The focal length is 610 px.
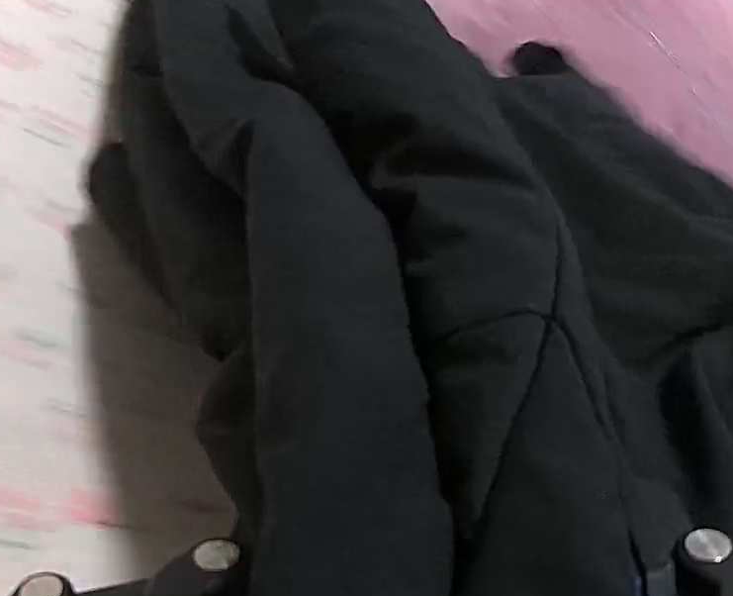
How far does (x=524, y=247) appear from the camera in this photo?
102 mm

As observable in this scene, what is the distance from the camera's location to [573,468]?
0.258 feet

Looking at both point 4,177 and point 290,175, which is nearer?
point 290,175

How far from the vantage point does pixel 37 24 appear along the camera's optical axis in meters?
0.230

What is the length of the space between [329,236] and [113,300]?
0.127 metres

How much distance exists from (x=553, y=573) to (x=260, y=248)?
2.59 inches

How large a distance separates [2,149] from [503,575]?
0.214m

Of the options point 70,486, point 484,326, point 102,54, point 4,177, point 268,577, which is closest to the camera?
point 268,577

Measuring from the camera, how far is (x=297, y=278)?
94 millimetres

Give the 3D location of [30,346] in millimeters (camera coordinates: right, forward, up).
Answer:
(-106, 169, -15)

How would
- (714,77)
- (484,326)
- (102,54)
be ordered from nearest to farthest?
1. (484,326)
2. (102,54)
3. (714,77)

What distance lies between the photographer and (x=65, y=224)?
19.9 cm

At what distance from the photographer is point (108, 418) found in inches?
6.93

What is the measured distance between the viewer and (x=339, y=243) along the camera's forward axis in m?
0.100

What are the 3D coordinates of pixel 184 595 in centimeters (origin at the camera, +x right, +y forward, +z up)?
(-2.5, 7.0, -3.8)

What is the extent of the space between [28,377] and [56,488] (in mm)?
34

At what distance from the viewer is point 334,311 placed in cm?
9.1

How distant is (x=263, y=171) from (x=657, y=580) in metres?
0.093

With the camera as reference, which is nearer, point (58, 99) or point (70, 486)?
point (70, 486)

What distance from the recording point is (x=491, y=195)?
0.110 metres

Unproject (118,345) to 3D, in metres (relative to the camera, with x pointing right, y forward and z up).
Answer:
(-0.083, 0.191, -0.016)

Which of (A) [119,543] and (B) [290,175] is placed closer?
(B) [290,175]

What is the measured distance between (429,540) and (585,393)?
3.3 centimetres
